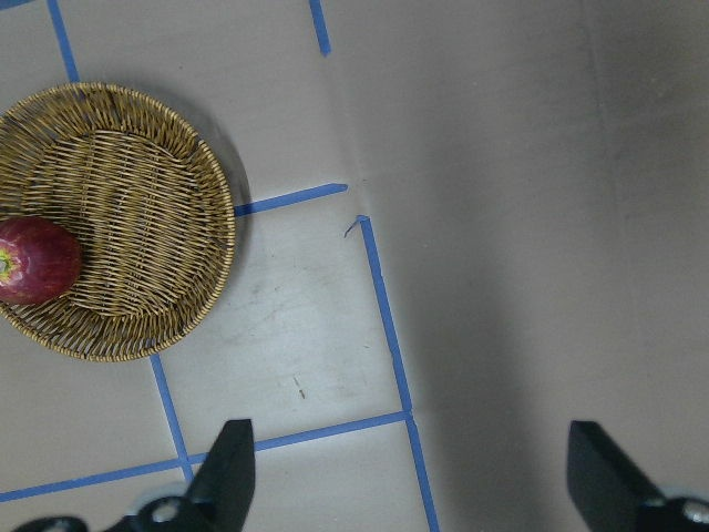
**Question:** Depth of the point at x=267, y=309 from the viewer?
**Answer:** 51.1 centimeters

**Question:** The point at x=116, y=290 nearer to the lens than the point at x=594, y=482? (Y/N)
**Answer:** N

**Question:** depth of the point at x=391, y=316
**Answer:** 51.1 centimeters

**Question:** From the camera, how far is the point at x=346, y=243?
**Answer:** 49.8 centimeters

